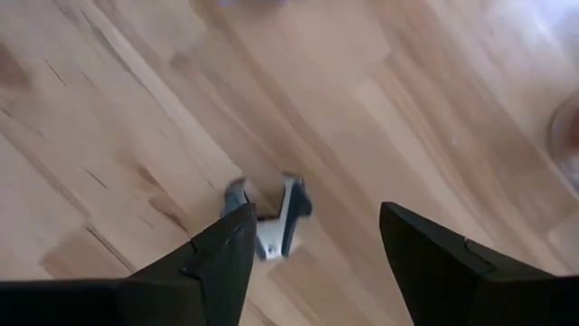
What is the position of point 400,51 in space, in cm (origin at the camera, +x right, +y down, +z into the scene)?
(7.0, -7.4, 19.4)

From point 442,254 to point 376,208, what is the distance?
0.13 meters

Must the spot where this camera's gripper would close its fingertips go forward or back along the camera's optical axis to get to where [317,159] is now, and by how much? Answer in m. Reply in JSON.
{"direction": "forward", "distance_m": 0.083}

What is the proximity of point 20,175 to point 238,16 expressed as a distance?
6.55 inches

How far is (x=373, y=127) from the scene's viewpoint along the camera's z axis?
19.5 centimetres

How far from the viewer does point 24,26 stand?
6.89 inches

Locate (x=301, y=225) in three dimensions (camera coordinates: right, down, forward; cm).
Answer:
(0.5, 4.1, 19.3)

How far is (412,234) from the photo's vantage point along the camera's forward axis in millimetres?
82

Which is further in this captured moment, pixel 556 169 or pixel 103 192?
pixel 556 169

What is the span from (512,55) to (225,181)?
0.700ft

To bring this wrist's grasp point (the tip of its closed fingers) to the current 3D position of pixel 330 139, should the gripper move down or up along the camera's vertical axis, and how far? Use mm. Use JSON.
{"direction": "up", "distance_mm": 34}

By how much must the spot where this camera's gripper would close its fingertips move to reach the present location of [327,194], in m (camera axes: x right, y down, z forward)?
(0.011, 0.002, 0.084)

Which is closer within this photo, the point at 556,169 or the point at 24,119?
the point at 24,119

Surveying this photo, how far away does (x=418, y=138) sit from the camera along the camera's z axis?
0.20 metres

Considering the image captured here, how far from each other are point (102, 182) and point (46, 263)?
61 mm

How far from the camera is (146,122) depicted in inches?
7.19

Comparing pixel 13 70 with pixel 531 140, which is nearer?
pixel 13 70

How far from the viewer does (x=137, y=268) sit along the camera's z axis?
0.608 feet

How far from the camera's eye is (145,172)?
183mm

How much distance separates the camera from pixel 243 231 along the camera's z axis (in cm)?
8.6

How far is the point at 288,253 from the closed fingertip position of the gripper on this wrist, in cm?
8.2

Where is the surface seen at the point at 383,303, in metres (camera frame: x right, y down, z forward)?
(0.061, 0.096, 0.199)

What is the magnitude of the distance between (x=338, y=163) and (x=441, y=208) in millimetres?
79

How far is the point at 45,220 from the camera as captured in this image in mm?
180

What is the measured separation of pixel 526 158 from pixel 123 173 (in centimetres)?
27.1
